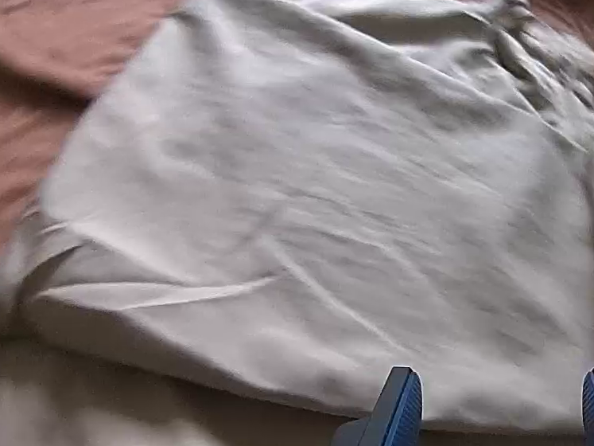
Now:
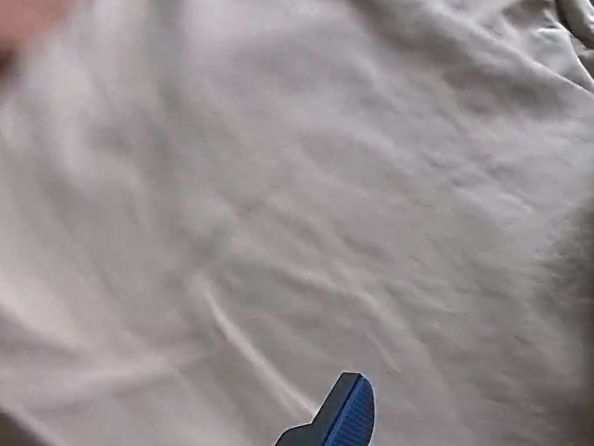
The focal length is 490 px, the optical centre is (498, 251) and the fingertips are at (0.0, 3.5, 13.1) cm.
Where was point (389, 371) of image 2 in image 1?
[403, 292]
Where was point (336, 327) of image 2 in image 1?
[365, 265]
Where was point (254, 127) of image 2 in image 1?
[289, 142]
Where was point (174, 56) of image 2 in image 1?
[220, 94]
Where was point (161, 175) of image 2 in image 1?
[225, 173]
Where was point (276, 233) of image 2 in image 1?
[316, 208]
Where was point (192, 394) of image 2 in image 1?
[266, 305]
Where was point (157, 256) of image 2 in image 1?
[230, 224]
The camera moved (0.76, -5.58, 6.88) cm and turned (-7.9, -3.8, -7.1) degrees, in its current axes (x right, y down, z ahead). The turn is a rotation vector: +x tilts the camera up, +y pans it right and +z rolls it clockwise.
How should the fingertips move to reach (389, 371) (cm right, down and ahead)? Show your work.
Match in image 1: (403, 292)
Lens distortion: small
With the camera's turn undone = (403, 292) rotated by (7.9, 3.8, 7.1) degrees = (436, 214)
Parallax in y = 214 − 371 = -157 px
Pixels from centre = 214 − 251 = -37 px
Depth = (focal length × move down − pixels from centre × move ahead) / parallax = (490 × (-5.58) − (-37) × 6.88) / (-157) = (-2734.2 − (-254.56)) / (-157) = -2479.64 / (-157) = 15.8 cm
Right of the camera ≈ -3.7 cm
Down from the camera ≈ 4.0 cm
Offset = (right, down, depth) − fingertips = (-3.7, 4.0, 15.8) − (0.0, 3.5, 13.1) = (-3.7, 0.5, 2.7) cm
Between the fingers? no
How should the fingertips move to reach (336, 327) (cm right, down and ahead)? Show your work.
Match in image 1: (365, 265)
Lens distortion: small
With the camera's turn undone = (365, 265) rotated by (7.9, 3.8, 7.1) degrees = (402, 183)
Parallax in y = 183 − 327 = -144 px
Pixels from centre = 183 − 251 = -68 px
Depth = (focal length × move down − pixels from centre × move ahead) / parallax = (490 × (-5.58) − (-68) × 6.88) / (-144) = (-2734.2 − (-467.84)) / (-144) = -2266.36 / (-144) = 15.7 cm
Right of the camera ≈ -5.5 cm
Down from the camera ≈ 2.6 cm
Offset = (right, down, depth) − fingertips = (-5.5, 2.6, 15.7) − (0.0, 3.5, 13.1) = (-5.5, -0.9, 2.6) cm
Between the fingers? no
